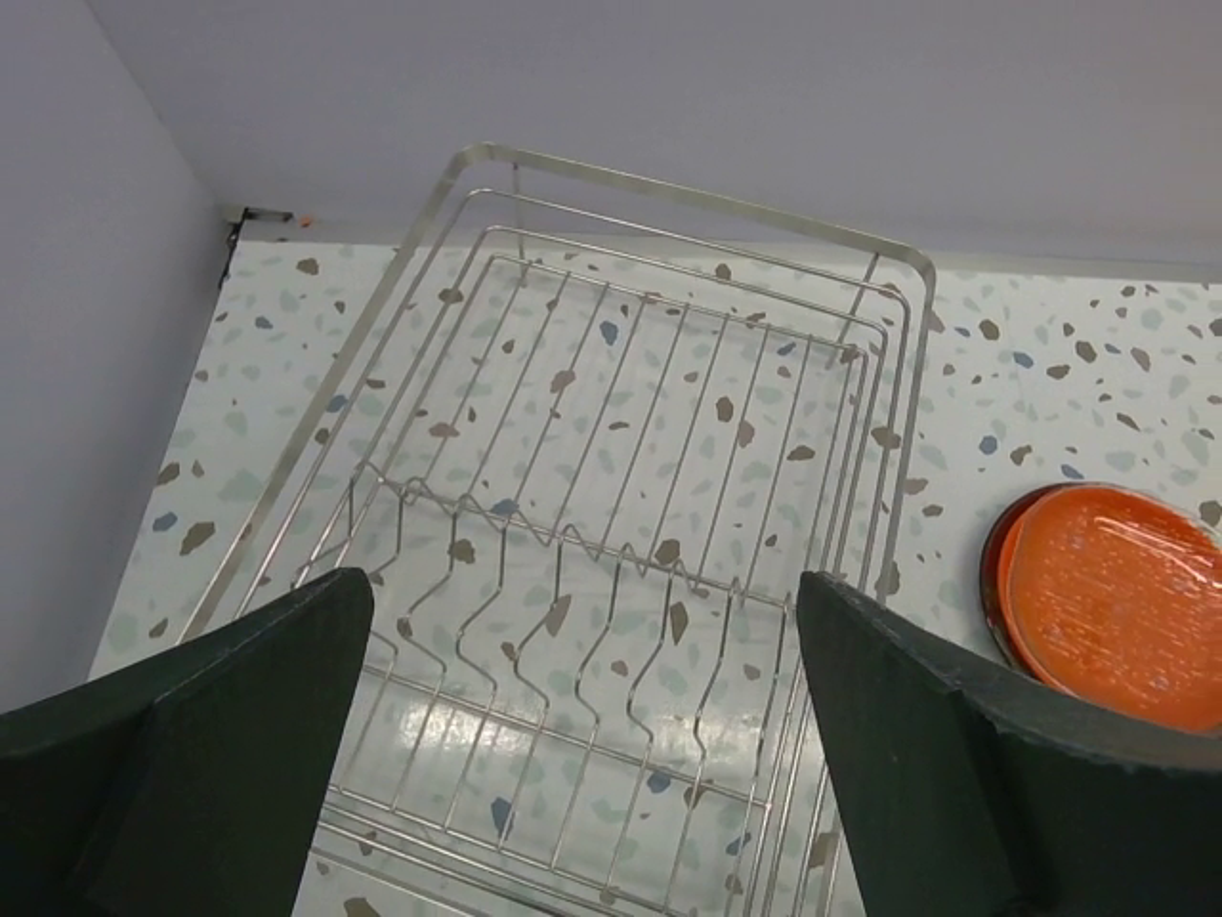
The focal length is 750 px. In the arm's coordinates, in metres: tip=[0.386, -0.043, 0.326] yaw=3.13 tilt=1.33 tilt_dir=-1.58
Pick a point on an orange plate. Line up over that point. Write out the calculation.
Orange plate: pixel (1110, 577)
Where the gripper would land: (605, 761)
Error right in the image ≈ 0.309 m
Error up in the image ≈ 0.100 m
Image right, in the arm's axes = (cos(yaw), sin(yaw)) = (cos(3.13), sin(3.13)) = (-1.000, 0.012)
Image up, in the arm's axes = (-sin(yaw), cos(yaw)) = (-0.012, -1.000)
Move = error right × image right + error up × image up = 0.309 × (-1.000, 0.012) + 0.100 × (-0.012, -1.000) = (-0.310, -0.096) m
New position = tip + move = (0.386, -0.043) + (-0.310, -0.096) = (0.076, -0.139) m
Length of the move = √((-0.310)² + (-0.096)²) = 0.325 m
Lined up already (within 0.02 m)? 0.325 ≥ 0.02, so no
